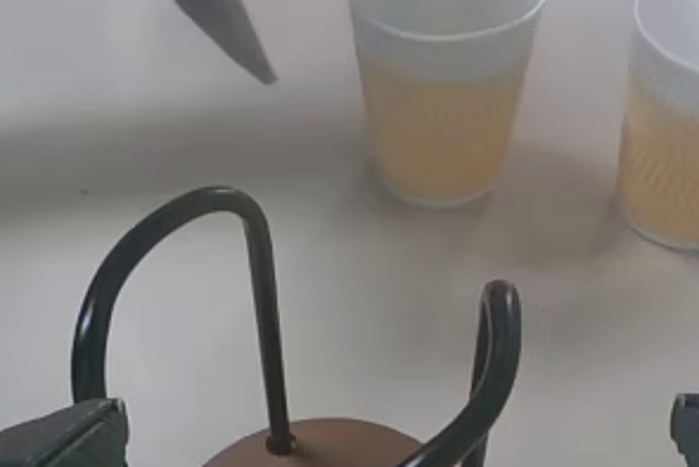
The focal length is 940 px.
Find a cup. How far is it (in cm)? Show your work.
Location: (444, 58)
Edge pixels: (361, 68), (524, 68)
Span in pixels = 524 − 361 = 163 px
True span ≈ 5.7 cm
Depth = focal length × true span ÷ span in pixels = 940 × 5.7 ÷ 163 = 32.9 cm
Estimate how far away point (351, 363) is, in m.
0.324
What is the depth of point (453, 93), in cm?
32.8
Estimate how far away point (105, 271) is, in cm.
18.5
